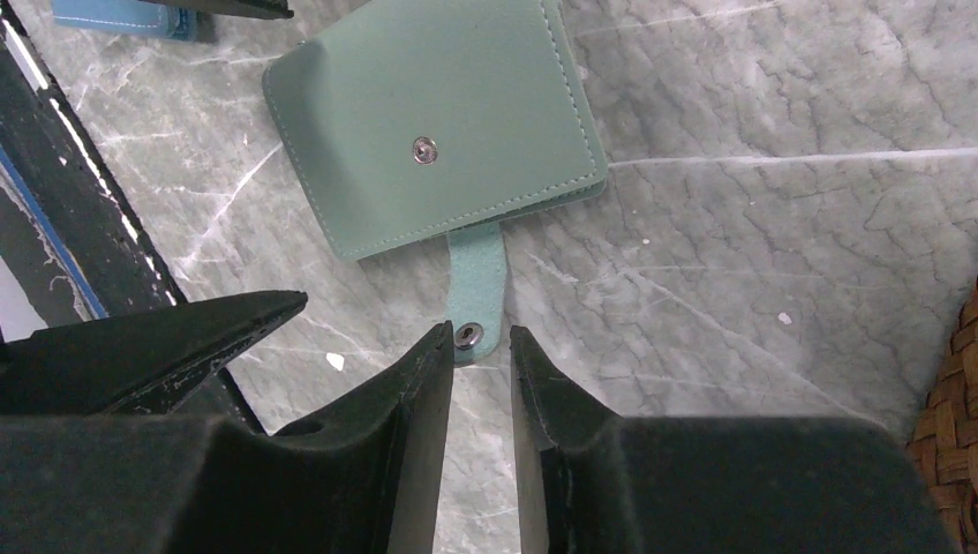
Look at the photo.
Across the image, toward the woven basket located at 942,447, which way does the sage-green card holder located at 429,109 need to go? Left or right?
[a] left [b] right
b
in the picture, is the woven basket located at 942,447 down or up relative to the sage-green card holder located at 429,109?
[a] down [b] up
a
